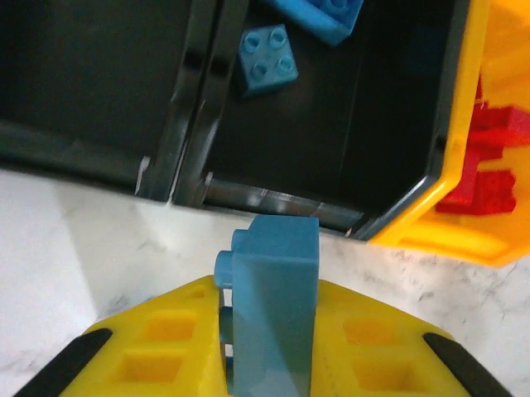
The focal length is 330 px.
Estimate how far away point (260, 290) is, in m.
0.07
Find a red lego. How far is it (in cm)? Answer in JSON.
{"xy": [493, 198], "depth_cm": 21.8}
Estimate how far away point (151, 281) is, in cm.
19.0
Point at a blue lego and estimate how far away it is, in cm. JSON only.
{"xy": [271, 262], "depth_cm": 6.8}
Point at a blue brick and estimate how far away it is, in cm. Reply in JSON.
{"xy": [267, 64], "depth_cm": 18.6}
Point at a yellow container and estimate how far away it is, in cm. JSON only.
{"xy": [492, 240], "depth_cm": 21.6}
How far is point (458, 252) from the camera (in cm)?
22.1
